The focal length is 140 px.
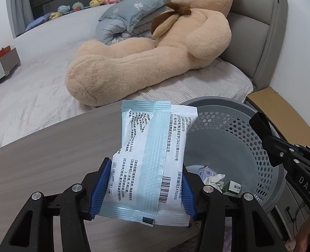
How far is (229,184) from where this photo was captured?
0.32m

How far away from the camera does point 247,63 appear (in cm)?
66.4

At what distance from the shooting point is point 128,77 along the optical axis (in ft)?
1.47

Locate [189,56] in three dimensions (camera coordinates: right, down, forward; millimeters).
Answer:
(151, -297, 551)

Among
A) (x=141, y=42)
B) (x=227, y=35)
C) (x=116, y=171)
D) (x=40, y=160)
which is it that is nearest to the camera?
(x=116, y=171)

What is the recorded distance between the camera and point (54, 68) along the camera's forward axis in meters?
0.77

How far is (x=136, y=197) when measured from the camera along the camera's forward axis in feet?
0.29

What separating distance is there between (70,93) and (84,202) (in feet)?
1.33

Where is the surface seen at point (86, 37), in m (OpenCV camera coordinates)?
(-0.760, -1.016, 1.268)

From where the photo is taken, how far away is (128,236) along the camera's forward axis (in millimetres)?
147

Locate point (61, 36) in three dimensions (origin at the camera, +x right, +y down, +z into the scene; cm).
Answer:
(-102.4, -100.8, 110.8)

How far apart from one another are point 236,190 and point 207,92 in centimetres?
39.6

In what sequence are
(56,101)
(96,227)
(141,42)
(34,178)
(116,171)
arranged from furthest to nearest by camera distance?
1. (141,42)
2. (56,101)
3. (34,178)
4. (96,227)
5. (116,171)

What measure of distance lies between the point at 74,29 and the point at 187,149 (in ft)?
5.49

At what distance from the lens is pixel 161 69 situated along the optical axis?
50.6 cm

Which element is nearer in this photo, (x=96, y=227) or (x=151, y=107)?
(x=151, y=107)

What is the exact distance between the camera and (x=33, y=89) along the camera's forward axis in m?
0.59

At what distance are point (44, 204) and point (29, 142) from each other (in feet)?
0.99

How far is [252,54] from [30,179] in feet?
3.42

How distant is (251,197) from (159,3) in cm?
117.1

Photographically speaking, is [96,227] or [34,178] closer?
[96,227]

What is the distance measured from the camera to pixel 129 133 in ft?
0.37

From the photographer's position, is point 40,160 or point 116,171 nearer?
point 116,171
